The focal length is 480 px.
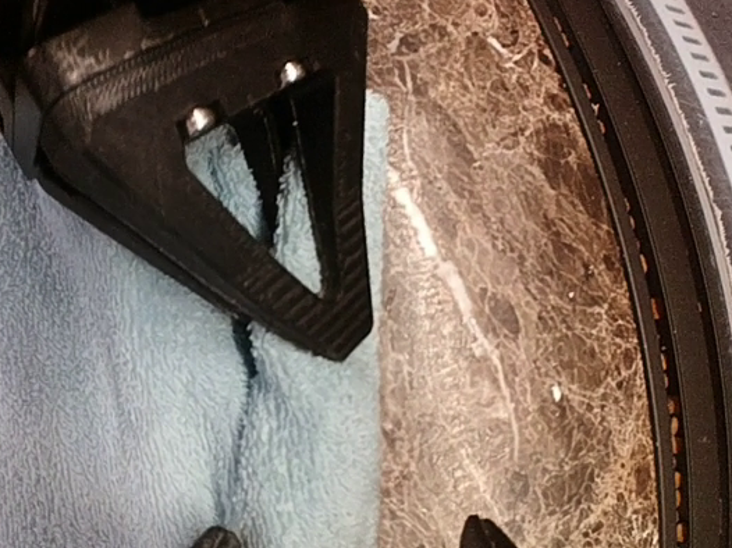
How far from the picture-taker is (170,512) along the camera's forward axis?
0.332 feet

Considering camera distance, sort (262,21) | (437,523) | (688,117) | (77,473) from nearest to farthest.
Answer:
(262,21) → (77,473) → (437,523) → (688,117)

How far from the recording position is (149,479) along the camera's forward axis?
0.103 meters

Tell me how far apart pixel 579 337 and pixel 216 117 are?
13.5 cm

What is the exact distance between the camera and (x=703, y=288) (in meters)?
0.169

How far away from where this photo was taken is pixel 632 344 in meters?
0.156

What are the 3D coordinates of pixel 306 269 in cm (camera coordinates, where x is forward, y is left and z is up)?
(10.6, 1.3, 0.1)

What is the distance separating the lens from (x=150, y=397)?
10.7 centimetres

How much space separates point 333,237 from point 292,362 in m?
0.030

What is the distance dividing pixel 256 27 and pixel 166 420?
0.296 ft

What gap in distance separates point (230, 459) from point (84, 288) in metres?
0.058

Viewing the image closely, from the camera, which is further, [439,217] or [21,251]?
[439,217]

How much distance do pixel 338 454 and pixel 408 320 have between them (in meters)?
0.050

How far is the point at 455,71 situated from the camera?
16.4cm

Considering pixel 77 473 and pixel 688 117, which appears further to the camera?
pixel 688 117

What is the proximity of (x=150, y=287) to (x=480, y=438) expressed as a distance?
0.105 metres

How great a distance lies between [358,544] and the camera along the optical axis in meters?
0.102

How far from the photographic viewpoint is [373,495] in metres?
0.109

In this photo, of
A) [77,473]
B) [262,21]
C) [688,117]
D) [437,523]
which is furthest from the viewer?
[688,117]

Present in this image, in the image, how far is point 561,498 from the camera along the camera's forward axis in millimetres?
140

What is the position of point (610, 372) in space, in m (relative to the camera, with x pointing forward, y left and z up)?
(0.152, -0.087, -0.034)

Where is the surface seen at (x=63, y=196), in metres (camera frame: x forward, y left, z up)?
(0.086, 0.064, 0.017)

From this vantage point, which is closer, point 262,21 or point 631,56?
point 262,21
